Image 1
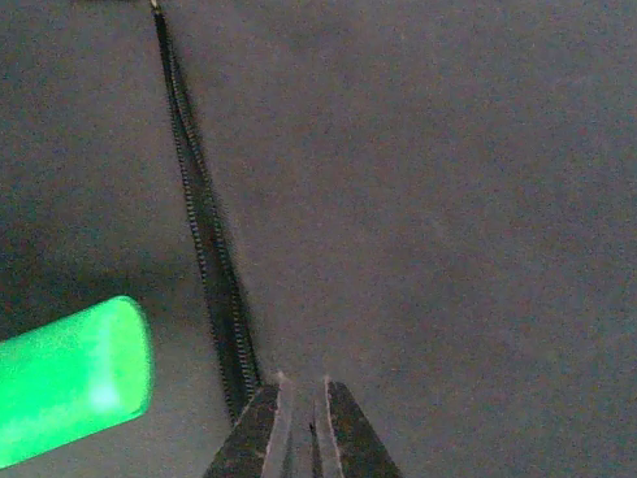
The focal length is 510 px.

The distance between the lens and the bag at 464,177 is 8 inches.
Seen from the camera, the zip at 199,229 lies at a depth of 6 inches.
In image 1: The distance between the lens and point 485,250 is 8 inches.
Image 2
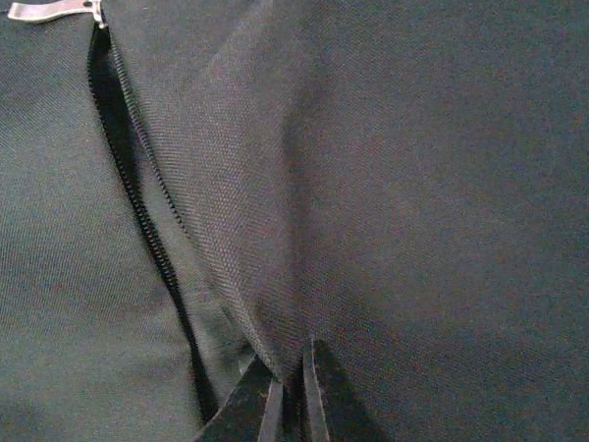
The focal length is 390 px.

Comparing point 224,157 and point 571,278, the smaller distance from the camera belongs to point 224,157.
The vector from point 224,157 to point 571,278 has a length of 6 inches.
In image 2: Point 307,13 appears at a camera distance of 6 inches.
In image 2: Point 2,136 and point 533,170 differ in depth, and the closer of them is point 2,136.
